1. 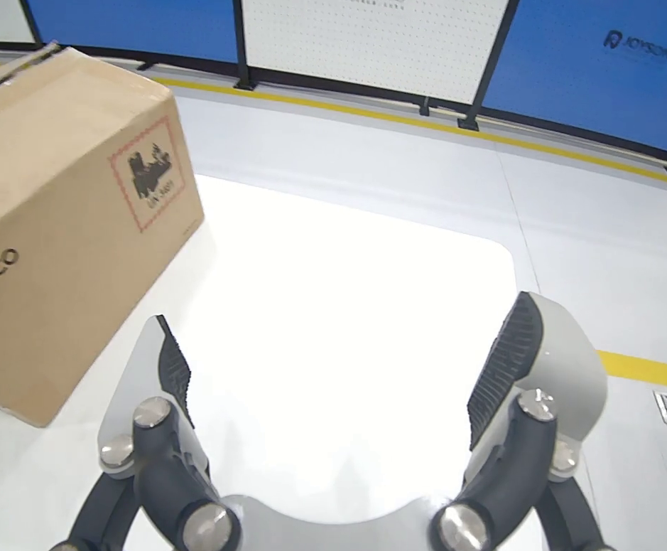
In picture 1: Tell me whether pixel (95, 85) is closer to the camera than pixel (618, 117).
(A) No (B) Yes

(B) Yes

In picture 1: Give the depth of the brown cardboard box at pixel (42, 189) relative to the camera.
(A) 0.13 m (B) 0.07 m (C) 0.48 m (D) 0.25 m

(D) 0.25 m

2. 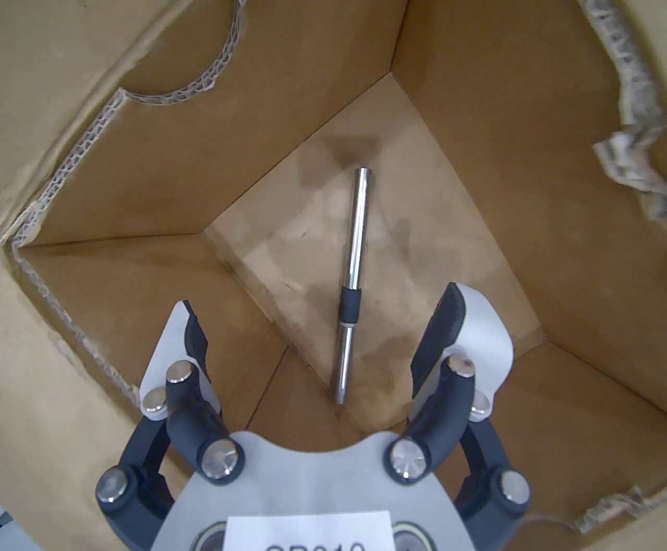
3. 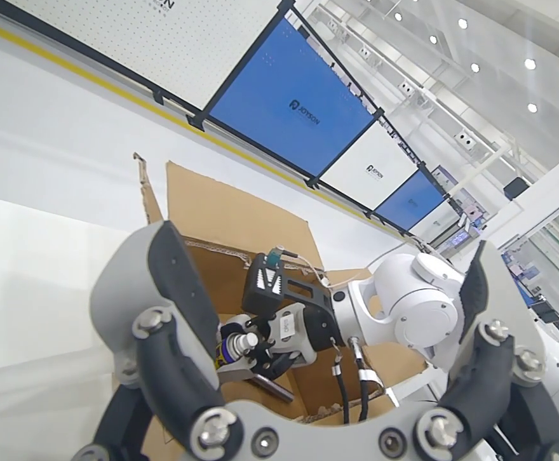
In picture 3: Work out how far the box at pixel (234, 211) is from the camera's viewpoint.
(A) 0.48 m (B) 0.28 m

(A) 0.48 m

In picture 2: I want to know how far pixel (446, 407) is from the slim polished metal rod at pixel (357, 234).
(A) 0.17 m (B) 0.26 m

(A) 0.17 m

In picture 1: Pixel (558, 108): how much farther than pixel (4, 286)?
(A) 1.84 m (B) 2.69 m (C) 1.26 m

(A) 1.84 m

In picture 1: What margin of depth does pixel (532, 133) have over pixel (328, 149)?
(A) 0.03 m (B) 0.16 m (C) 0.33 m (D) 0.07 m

(C) 0.33 m

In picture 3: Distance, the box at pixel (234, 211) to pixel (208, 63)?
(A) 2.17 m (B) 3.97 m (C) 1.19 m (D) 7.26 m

(A) 2.17 m

